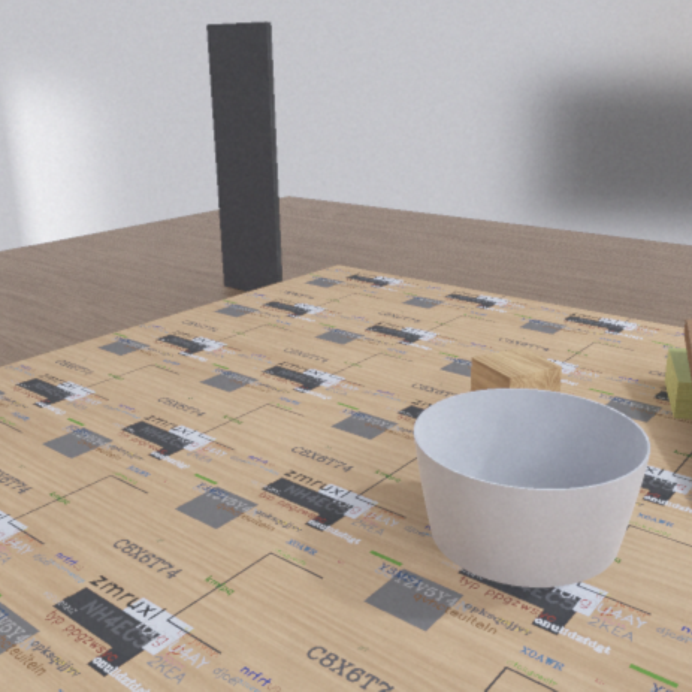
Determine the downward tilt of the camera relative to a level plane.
19 deg
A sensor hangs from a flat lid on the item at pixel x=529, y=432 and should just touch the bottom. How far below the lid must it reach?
6cm
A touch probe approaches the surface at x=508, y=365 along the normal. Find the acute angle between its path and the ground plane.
90 deg
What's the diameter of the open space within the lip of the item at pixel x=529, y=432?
13cm
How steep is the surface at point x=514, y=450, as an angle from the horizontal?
79 deg
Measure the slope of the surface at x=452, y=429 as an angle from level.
81 deg
